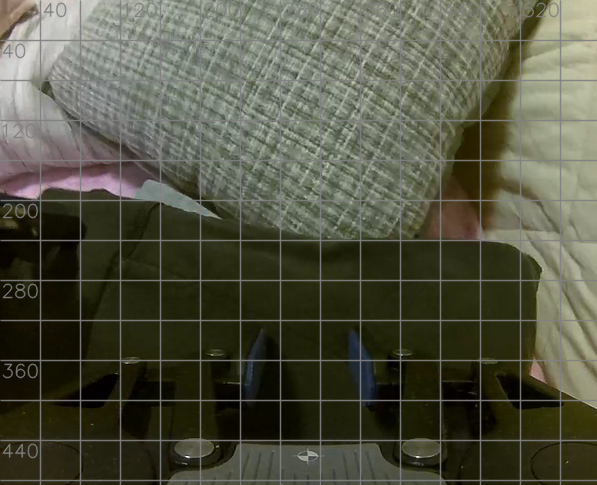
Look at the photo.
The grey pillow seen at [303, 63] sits 202 millimetres from the camera.
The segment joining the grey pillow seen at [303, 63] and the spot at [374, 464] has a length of 202 millimetres.
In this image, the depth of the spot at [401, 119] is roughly 202 millimetres.
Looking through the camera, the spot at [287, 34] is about 201 millimetres away.
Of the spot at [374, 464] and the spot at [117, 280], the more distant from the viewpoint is the spot at [117, 280].
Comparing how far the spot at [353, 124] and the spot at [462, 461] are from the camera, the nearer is the spot at [462, 461].
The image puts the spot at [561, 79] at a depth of 190 millimetres.
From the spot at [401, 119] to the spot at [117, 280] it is 171 millimetres.
